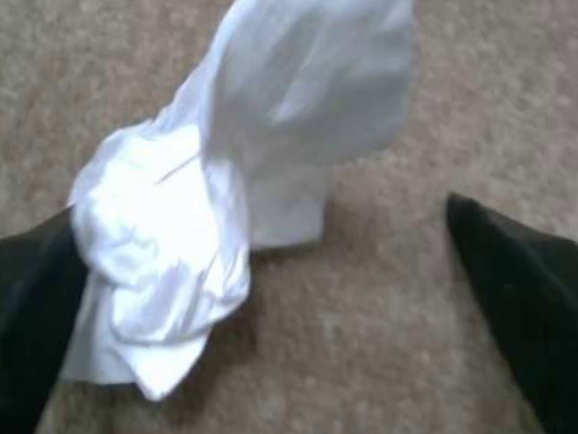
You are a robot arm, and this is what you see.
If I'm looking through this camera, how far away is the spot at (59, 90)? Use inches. 5.1 in
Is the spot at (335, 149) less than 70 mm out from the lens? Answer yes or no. no
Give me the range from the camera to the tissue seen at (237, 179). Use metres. 0.104 m
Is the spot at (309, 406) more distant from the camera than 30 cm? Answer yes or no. no
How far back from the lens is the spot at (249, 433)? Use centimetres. 11.8 cm
